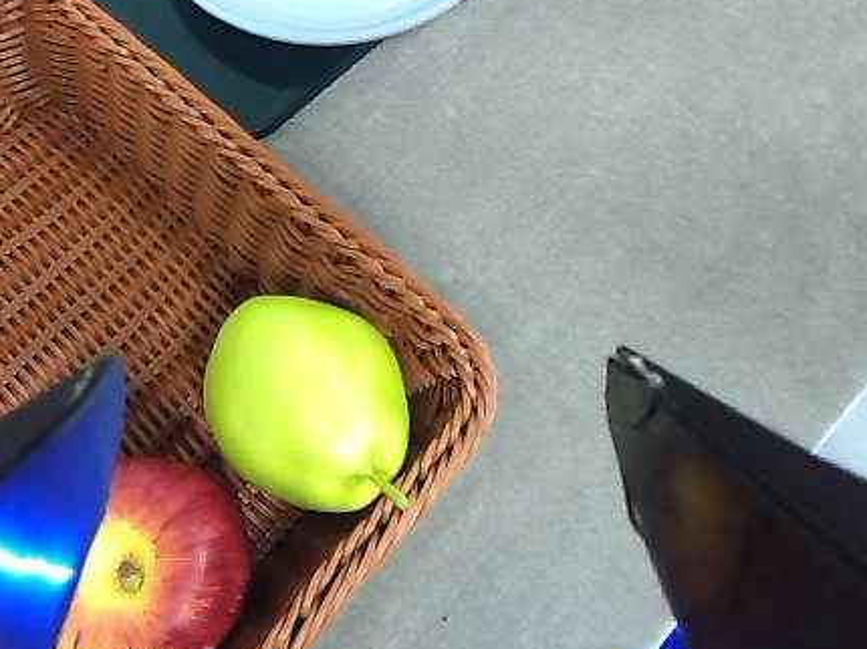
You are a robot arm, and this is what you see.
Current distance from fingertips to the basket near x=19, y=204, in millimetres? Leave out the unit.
348
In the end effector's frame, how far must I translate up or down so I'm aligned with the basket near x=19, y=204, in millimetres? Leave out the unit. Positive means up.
-83
